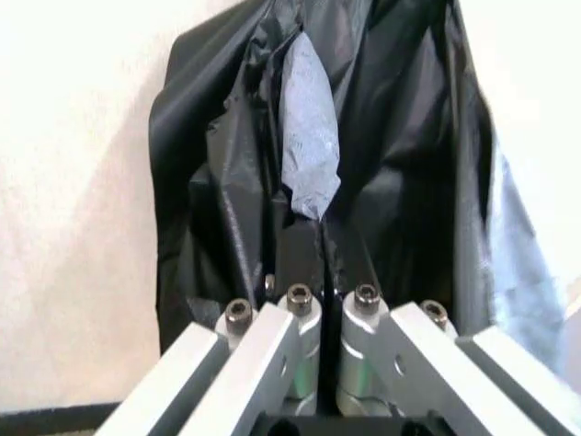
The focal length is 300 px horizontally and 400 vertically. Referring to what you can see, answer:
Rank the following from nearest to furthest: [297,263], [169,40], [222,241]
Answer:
1. [297,263]
2. [222,241]
3. [169,40]

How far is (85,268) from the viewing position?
0.30 metres

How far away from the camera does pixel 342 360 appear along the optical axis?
0.10 m

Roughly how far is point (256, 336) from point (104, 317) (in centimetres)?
34.3

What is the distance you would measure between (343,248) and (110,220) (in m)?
0.25

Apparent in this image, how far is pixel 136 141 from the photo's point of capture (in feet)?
0.79

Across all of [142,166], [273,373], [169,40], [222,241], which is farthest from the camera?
[142,166]

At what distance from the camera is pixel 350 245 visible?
11.4 cm

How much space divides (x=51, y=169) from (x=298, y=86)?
0.723 ft

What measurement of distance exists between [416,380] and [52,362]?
453 millimetres

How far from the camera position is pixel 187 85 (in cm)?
15.9

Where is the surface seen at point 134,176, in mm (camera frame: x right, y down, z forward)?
(-135, -27, 256)

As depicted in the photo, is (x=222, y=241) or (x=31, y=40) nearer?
(x=222, y=241)

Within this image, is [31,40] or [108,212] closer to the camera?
[31,40]

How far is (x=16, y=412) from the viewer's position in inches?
15.86

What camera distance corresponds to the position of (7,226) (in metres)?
0.26

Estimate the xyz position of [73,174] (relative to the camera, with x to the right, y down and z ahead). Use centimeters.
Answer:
(-18.0, -2.7, 24.4)

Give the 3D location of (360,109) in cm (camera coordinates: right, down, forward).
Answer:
(4.4, -5.1, 18.6)

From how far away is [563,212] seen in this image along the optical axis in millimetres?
405

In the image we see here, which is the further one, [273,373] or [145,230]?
[145,230]

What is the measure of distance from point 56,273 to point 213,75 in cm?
25.7

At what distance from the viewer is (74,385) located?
0.40m
